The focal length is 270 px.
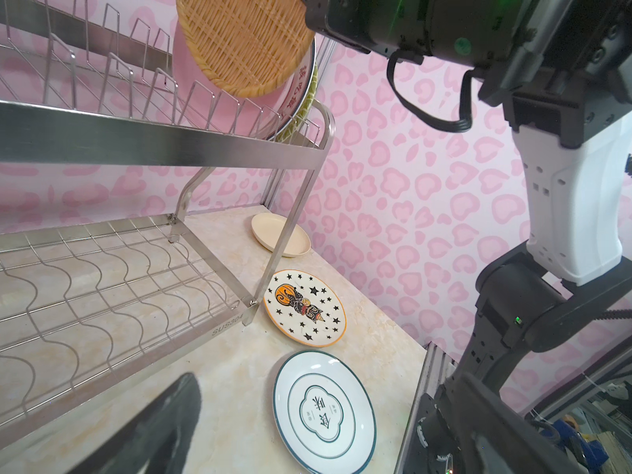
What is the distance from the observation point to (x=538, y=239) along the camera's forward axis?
27.4cm

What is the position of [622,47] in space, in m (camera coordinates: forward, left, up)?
(0.129, -0.154, 0.089)

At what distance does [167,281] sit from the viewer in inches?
21.14

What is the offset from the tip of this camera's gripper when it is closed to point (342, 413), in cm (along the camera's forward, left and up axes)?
(38.9, -4.7, -25.1)

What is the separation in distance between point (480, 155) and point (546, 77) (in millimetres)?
597

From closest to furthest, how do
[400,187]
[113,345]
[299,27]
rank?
[299,27] < [113,345] < [400,187]

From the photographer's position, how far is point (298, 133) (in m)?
0.372

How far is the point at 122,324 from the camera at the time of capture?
43.6 cm

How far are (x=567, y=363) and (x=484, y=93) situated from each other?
820 mm

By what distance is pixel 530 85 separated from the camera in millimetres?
174

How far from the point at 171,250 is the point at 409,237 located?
2.100 ft

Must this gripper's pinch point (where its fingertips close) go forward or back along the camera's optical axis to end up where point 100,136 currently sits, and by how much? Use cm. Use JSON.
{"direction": "forward", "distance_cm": 6.9}

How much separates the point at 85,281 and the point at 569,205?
655 mm

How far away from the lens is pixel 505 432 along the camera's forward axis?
66 millimetres

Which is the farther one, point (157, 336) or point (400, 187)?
point (400, 187)

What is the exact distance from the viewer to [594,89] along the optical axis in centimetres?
14.5

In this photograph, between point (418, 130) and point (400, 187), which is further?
point (400, 187)

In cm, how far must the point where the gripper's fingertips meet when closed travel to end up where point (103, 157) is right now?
18.5

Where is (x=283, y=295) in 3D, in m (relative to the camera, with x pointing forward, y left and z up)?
(0.642, 0.079, -0.132)

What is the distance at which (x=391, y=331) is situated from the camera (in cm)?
74.8

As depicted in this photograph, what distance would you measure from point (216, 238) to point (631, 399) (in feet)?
4.366

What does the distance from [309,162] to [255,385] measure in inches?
14.16

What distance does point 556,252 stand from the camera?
0.258m

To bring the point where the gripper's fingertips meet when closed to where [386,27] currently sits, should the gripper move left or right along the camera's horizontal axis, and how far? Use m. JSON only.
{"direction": "right", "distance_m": 0.044}

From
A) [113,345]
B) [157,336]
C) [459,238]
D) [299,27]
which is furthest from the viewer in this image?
[459,238]

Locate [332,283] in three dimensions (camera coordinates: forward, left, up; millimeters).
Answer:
(803, -51, -131)

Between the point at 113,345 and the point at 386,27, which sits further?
the point at 113,345
